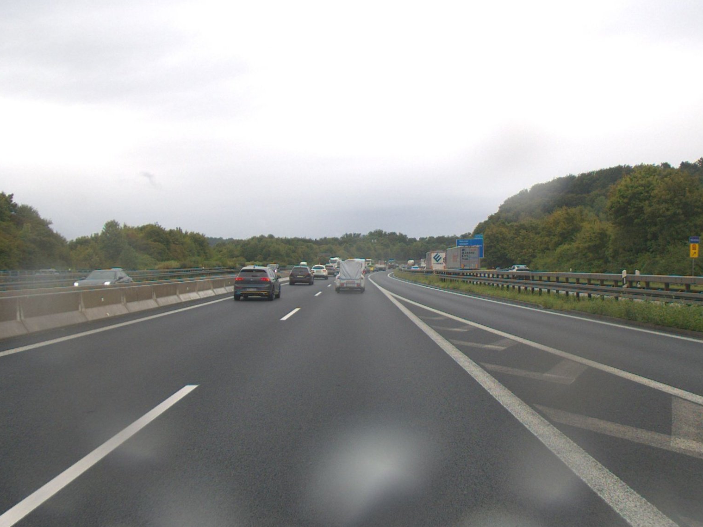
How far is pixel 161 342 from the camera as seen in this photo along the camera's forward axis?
15.1 meters

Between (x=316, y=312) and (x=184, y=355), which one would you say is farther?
(x=316, y=312)

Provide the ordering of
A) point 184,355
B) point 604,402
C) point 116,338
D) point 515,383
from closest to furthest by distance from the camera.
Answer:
point 604,402 < point 515,383 < point 184,355 < point 116,338

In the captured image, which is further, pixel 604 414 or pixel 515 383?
pixel 515 383

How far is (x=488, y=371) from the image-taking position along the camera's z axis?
1109 cm

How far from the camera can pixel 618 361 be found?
12.1 m

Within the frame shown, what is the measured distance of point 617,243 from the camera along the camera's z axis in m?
69.7

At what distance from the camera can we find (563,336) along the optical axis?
16772 mm

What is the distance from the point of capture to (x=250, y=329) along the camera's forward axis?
1802 centimetres

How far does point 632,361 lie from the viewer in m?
12.4

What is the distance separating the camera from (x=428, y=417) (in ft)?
25.1

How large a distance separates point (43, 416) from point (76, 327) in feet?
36.6

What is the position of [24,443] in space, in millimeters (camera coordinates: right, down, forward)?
(-2821, 1482, 6525)

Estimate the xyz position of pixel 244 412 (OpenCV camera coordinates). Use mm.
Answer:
(-1134, 1506, 7963)

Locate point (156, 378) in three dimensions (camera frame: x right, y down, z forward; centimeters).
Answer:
(-267, 150, 1031)

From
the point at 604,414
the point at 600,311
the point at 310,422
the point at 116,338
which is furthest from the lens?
the point at 600,311

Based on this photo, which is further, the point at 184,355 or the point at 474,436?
the point at 184,355

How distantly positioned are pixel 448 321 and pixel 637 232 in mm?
50196

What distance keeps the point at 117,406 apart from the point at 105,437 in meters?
1.58

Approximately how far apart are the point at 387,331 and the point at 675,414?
10444mm

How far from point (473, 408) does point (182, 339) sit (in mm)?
8741

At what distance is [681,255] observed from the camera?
5552cm

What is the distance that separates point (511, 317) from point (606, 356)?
32.4 ft
